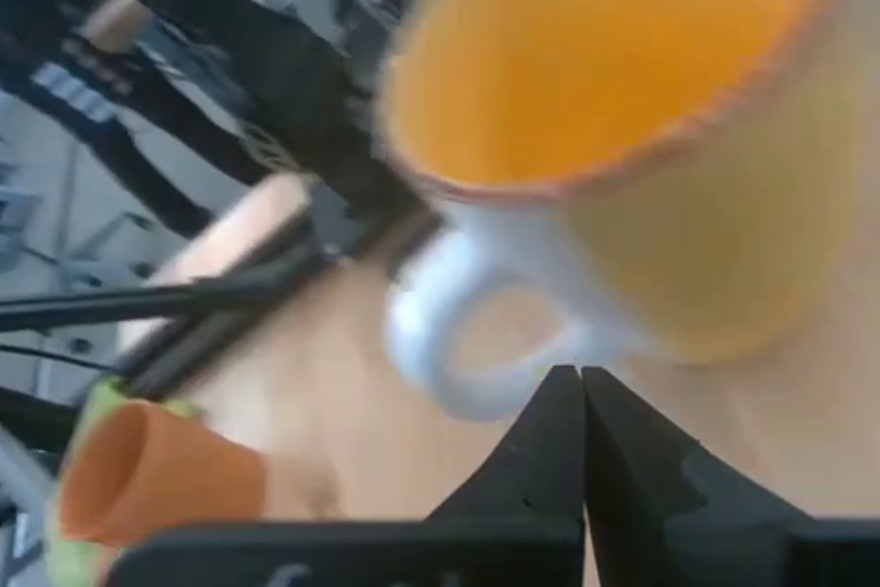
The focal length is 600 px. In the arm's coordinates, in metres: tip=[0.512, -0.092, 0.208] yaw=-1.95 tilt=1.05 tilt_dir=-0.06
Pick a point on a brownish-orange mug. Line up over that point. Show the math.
Brownish-orange mug: pixel (157, 475)
Where the gripper would land: (699, 498)
Offset right in the image ≈ -0.339 m
Offset up in the image ≈ 0.073 m
Image right, in the arm's axes = (cos(yaw), sin(yaw)) = (cos(-1.95), sin(-1.95)) = (-0.370, -0.929)
Image up, in the arm's axes = (-sin(yaw), cos(yaw)) = (0.929, -0.370)
Move = offset right * image right + offset up * image up = -0.339 * (-0.370, -0.929) + 0.073 * (0.929, -0.370) = (0.193, 0.288) m
Goal = tip + move = (0.512, -0.092) + (0.193, 0.288) = (0.705, 0.196) m
Distance to move = sqrt(0.193^2 + 0.288^2) = 0.347 m
Lined up before moving (within 0.02 m)? 0.347 >= 0.02, so no
